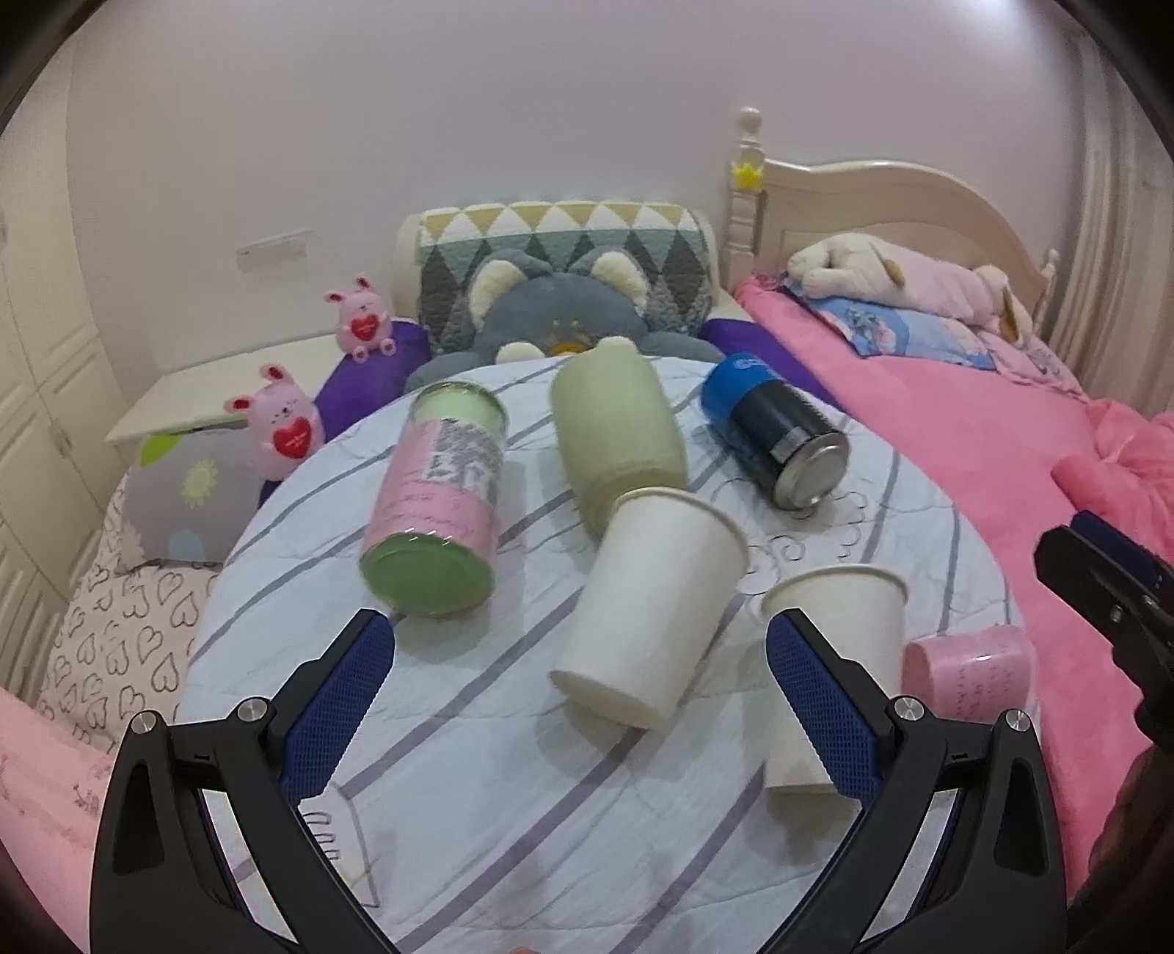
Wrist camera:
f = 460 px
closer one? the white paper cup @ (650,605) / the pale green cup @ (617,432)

The white paper cup is nearer the lens.

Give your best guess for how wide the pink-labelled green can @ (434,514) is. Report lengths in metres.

I'd estimate 0.060 m.

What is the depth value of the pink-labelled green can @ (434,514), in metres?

About 0.192 m from the camera.

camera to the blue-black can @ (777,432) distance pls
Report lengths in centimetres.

I'd estimate 26.1 cm.

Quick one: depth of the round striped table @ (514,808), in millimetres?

Around 149 mm.

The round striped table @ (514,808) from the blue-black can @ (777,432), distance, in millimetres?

I'd say 248 mm.

